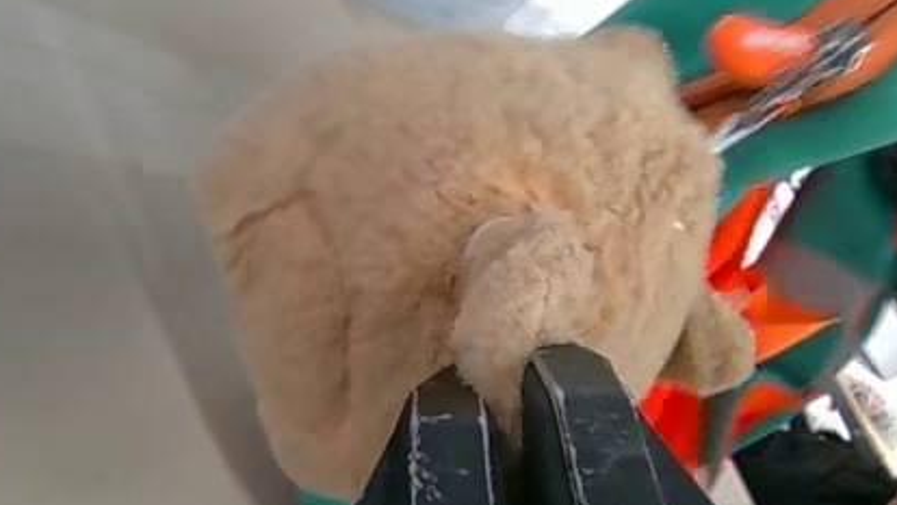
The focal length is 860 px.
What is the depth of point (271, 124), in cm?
11.9
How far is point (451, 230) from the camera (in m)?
0.11
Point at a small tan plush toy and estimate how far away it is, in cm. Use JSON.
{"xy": [443, 200], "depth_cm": 11.2}
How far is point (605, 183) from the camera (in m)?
0.12
